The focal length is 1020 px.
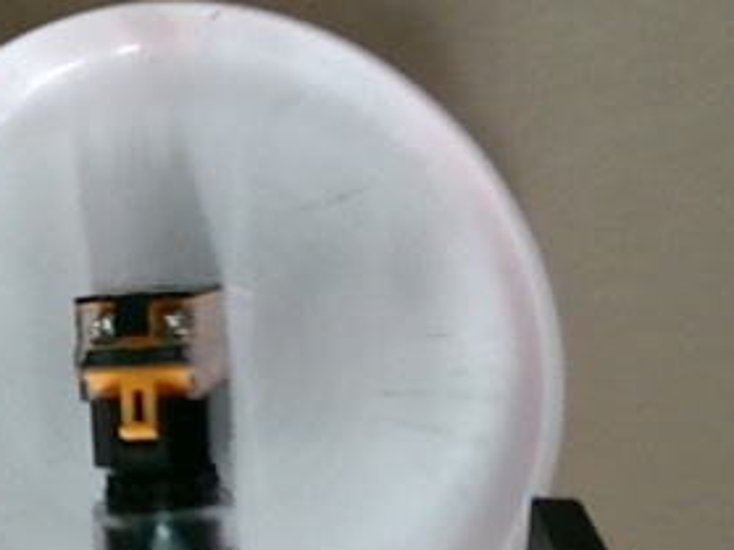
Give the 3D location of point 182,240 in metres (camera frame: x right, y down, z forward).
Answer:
(-0.048, -0.009, 0.266)

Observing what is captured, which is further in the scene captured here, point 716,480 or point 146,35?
point 716,480

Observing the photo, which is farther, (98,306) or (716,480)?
(716,480)

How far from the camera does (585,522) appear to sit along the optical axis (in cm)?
14.5

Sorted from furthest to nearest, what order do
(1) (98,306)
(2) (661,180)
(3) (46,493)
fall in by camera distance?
1. (3) (46,493)
2. (2) (661,180)
3. (1) (98,306)

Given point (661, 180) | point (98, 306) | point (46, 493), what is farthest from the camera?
point (46, 493)

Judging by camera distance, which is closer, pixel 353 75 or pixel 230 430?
pixel 353 75

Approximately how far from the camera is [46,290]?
0.884 feet

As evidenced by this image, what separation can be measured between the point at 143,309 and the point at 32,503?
0.08 m

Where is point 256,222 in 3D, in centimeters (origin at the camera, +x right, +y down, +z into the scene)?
(-2.9, -1.4, 26.4)

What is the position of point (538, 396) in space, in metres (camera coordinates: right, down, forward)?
(0.041, 0.029, 0.256)

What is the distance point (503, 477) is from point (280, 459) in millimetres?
58

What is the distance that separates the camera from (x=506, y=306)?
259mm

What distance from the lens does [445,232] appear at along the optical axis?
0.26 metres

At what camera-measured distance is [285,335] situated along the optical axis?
10.63 inches

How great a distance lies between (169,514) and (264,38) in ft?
0.37

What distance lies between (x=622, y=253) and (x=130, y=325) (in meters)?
0.12

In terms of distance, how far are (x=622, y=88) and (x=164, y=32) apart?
0.11 m

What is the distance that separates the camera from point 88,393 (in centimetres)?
24.0

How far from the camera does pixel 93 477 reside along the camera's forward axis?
0.28 metres

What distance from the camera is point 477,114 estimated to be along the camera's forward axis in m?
0.26

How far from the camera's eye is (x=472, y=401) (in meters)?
0.27

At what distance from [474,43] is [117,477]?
0.14 metres
